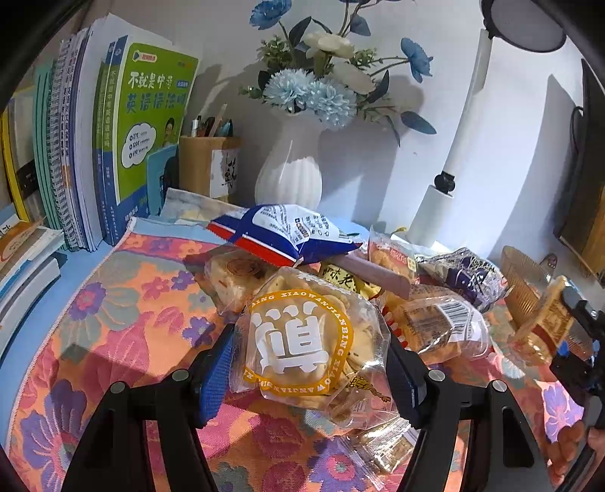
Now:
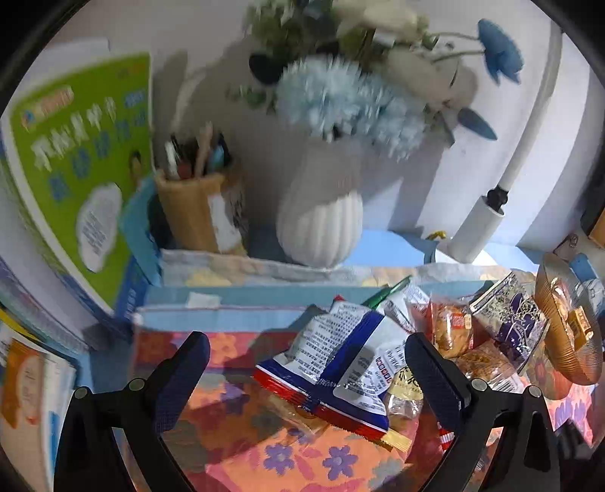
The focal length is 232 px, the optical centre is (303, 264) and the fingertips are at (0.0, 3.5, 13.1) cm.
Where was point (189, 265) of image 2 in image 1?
[184, 203]
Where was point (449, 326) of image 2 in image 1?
[388, 255]
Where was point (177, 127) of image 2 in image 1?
[203, 114]
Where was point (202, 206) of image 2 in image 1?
[207, 155]
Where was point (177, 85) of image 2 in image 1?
[210, 86]
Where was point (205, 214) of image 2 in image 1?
[207, 162]
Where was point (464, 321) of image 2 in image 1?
[407, 262]
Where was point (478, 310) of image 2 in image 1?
[424, 262]
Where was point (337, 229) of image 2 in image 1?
[296, 183]
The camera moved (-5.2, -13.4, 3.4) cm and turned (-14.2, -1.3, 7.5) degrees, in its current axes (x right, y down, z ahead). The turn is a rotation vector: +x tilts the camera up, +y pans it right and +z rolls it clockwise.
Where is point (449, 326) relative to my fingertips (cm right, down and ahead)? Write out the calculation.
Same point in image 1: (388, 255)
Lens distortion: too large to triangulate
Depth by eye ≈ 18.2 cm
Right of the camera ≈ 13.8 cm
Down from the camera ≈ 5.8 cm
Offset = (right, down, depth) − fingertips = (13.8, 5.8, 18.2) − (0.0, 3.5, 13.1) = (13.8, 2.3, 5.1) cm
If I closed now, would that point be between the fingertips? no
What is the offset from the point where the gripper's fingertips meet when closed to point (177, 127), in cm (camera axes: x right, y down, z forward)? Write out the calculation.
Same point in image 1: (203, 114)
Lens distortion: too large to triangulate
Depth by eye ≈ 20.2 cm
Right of the camera ≈ -14.4 cm
Down from the camera ≈ -15.7 cm
Offset = (right, down, depth) − fingertips = (-14.4, -15.7, 20.2) − (0.0, 3.5, 13.1) = (-14.4, -19.2, 7.1) cm
If I closed now, would that point be between the fingertips? no
